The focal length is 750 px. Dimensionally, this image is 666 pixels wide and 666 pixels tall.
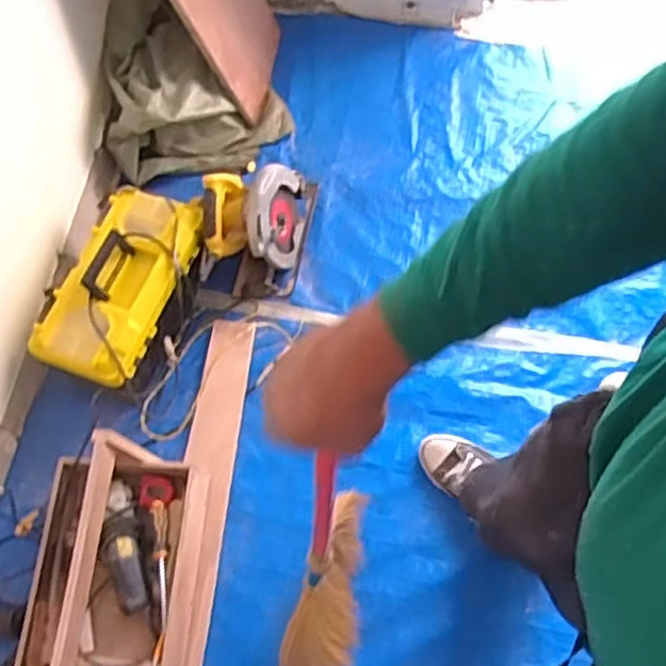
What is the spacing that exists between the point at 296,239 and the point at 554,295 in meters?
1.222

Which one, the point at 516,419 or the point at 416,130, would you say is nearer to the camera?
the point at 516,419

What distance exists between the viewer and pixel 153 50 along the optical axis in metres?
1.666

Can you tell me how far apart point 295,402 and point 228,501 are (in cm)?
93.1

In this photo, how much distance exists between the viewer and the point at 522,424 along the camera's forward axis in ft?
4.633

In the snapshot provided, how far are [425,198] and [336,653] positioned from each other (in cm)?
97.7

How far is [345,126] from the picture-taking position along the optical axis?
173.4cm

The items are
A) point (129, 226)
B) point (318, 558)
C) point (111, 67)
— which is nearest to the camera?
point (318, 558)

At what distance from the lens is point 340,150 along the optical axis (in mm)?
1706

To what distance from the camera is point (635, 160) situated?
37.3 cm

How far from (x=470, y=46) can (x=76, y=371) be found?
1.178 metres

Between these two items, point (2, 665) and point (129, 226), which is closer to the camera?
point (2, 665)

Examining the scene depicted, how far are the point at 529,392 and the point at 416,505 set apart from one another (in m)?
0.314

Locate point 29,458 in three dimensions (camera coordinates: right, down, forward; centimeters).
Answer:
(-58.2, 24.2, 140.6)

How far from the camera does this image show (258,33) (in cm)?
174.7

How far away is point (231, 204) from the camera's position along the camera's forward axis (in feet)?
4.978

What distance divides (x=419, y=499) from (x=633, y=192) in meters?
1.070

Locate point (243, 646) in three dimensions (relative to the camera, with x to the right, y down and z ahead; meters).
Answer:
(-0.158, 0.552, 1.262)

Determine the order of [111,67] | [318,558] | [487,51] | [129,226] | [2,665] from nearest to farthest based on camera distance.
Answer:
[318,558] < [2,665] < [129,226] < [111,67] < [487,51]

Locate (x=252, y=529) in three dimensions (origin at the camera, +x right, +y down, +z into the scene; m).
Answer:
(-0.152, 0.367, 1.363)

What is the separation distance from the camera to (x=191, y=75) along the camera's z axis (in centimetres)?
168.0

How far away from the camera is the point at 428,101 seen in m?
1.792

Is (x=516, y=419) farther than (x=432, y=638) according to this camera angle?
Yes
